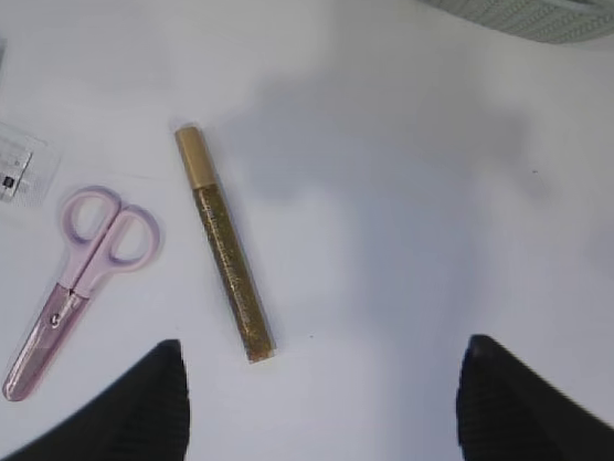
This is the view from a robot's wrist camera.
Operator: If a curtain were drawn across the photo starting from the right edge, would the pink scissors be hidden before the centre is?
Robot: no
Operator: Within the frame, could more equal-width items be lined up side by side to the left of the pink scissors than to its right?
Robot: no
